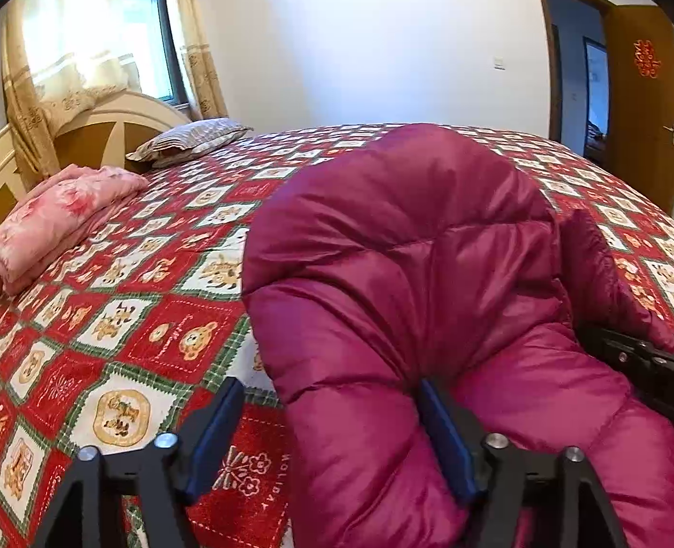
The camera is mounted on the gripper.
Compute the depth of the surface at (108, 425) in camera coordinates. (in mm) 137 millimeters
How far off is the surface at (399, 252) from whoever took this picture? (in mm) 120 millimeters
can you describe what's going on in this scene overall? this is a bedroom with a bed in the middle, and a puffy magenta garment is being held up in front of it by black grippers. there's a window with curtains at the back left and an open doorway at the back right.
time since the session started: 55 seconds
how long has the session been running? the session has been running for 55 seconds.
Compare the depth of the grey pillow at (192, 140) and the magenta puffer jacket at (422, 279); which is closer to the camera? the magenta puffer jacket
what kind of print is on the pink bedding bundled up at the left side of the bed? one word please floral
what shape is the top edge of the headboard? the top edge of the headboard is curved like an arch.
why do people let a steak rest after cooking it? resting lets the juices settle back into the meat so it stays moist when you cut it.
